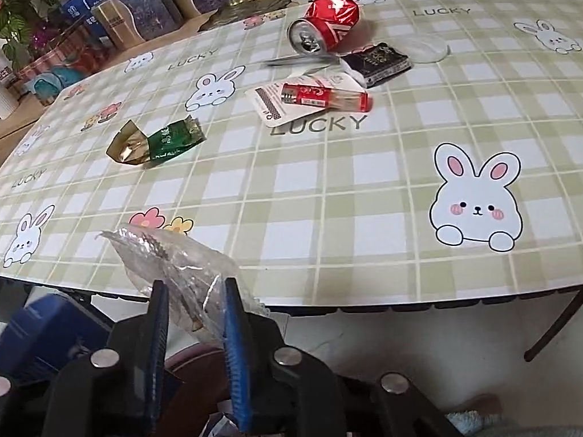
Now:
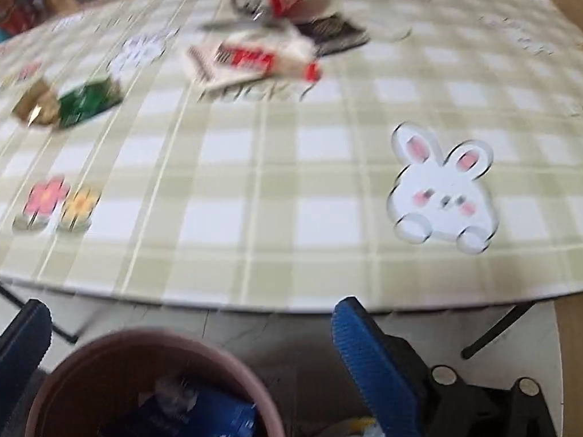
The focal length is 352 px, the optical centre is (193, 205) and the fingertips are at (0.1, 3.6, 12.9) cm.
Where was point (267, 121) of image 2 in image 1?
[328, 151]
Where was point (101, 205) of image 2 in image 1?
[194, 231]
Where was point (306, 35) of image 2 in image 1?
[357, 68]
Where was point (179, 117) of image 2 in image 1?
[255, 152]
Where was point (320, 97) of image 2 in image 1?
[372, 126]
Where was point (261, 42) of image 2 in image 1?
[319, 77]
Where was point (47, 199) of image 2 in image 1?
[145, 228]
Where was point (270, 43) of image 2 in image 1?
[326, 78]
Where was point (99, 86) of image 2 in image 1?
[181, 126]
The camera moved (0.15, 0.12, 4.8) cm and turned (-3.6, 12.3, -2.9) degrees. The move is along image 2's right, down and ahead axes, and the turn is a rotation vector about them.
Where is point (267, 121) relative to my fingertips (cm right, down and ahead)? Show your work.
In image 1: (328, 151)
Lens distortion: too large to triangulate
Depth ~ 24.2 cm
Right of the camera ~ 5.3 cm
Down from the camera ~ -6.0 cm
From the fingertips = (right, down, depth) - fingertips = (5.3, -6.0, 24.2) - (0.1, 3.6, 12.9) = (5.2, -9.6, 11.3) cm
Between the fingers? no
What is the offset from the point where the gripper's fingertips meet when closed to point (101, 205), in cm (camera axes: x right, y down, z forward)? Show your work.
In image 1: (194, 231)
Lens distortion: too large to triangulate
Depth ~ 23.4 cm
Right of the camera ~ -6.3 cm
Down from the camera ~ 0.0 cm
From the fingertips = (right, down, depth) - fingertips = (-6.3, 0.0, 23.4) - (0.1, 3.6, 12.9) = (-6.4, -3.6, 10.5) cm
Between the fingers? no
